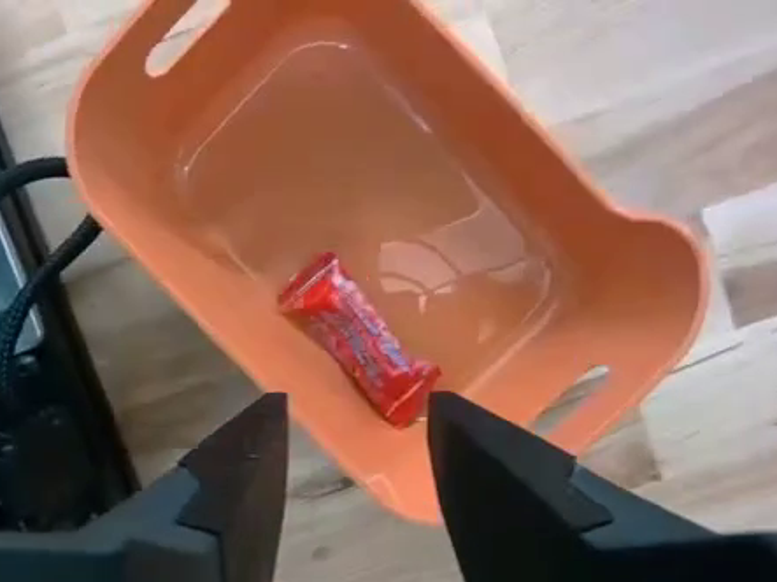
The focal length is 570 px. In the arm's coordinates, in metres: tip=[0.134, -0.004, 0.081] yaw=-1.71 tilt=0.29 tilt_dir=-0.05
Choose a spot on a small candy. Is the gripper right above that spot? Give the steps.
Small candy: pixel (323, 300)
Where the gripper would land: (351, 360)
Gap right in the picture ≈ -0.010 m
Gap up in the picture ≈ 0.021 m
Picture right, in the arm's axes = (cos(yaw), sin(yaw)) = (cos(-1.71), sin(-1.71)) = (-0.139, -0.990)
Picture up, in the arm's axes = (-sin(yaw), cos(yaw)) = (0.990, -0.139)
Move = gap right × picture right + gap up × picture up = -0.010 × (-0.139, -0.990) + 0.021 × (0.990, -0.139) = (0.022, 0.007) m
Goal = tip + move = (0.134, -0.004) + (0.022, 0.007) = (0.156, 0.003) m
Length of the move = √(0.022² + 0.007²) = 0.023 m
Lined up (within 0.02 m)? 0.023 ≥ 0.02, so no
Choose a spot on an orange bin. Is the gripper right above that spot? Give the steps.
Orange bin: pixel (323, 137)
Where the gripper would land: (351, 360)
Gap right in the picture ≈ -0.010 m
Gap up in the picture ≈ 0.077 m
Picture right, in the arm's axes = (cos(yaw), sin(yaw)) = (cos(-1.71), sin(-1.71)) = (-0.139, -0.990)
Picture up, in the arm's axes = (-sin(yaw), cos(yaw)) = (0.990, -0.139)
Move = gap right × picture right + gap up × picture up = -0.010 × (-0.139, -0.990) + 0.077 × (0.990, -0.139) = (0.078, -0.001) m
Goal = tip + move = (0.134, -0.004) + (0.078, -0.001) = (0.212, -0.005) m
Length of the move = √(0.078² + (-0.001)²) = 0.078 m
Lined up (within 0.02 m)? 0.078 ≥ 0.02, so no
